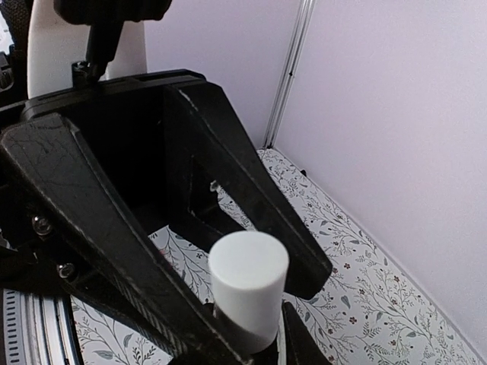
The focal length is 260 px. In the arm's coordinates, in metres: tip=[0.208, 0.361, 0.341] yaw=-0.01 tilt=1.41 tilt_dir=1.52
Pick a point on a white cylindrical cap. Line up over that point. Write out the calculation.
White cylindrical cap: pixel (247, 261)
Going straight down, the gripper lands at: (247, 313)
Offset right in the picture ≈ -0.012 m
Offset up in the picture ≈ -0.019 m (measured parallel to the ground, though from here the point appears above the landing spot)
Picture right, in the arm's axes = (cos(yaw), sin(yaw)) = (cos(-0.01), sin(-0.01)) = (1.000, -0.010)
Picture up, in the arm's axes = (-sin(yaw), cos(yaw)) = (0.010, 1.000)
Move = offset right · picture right + offset up · picture up = -0.012 · (1.000, -0.010) + (-0.019) · (0.010, 1.000) = (-0.012, -0.019) m
Goal = tip + move = (0.208, 0.361) + (-0.012, -0.019) = (0.196, 0.342) m
Length of the move = √((-0.012)² + (-0.019)²) = 0.022 m
Lined up already (within 0.02 m)? 0.022 ≥ 0.02, so no
